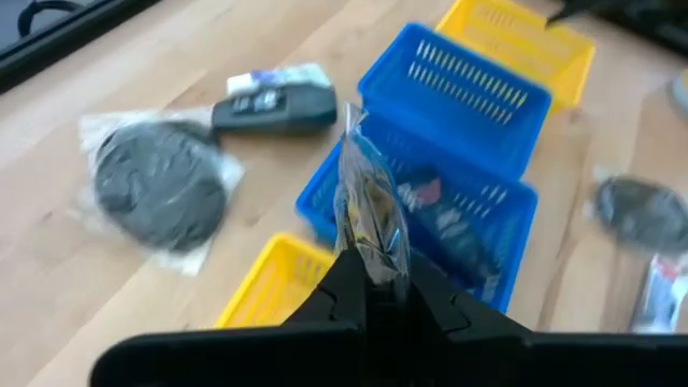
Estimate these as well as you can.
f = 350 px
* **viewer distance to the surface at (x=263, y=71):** 332 millimetres
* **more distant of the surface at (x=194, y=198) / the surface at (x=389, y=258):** the surface at (x=194, y=198)
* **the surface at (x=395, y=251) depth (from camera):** 87 millimetres
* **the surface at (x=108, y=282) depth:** 246 millimetres
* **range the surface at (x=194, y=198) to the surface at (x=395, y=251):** 219 millimetres
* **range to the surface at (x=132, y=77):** 331 millimetres
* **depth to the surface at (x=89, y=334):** 229 millimetres
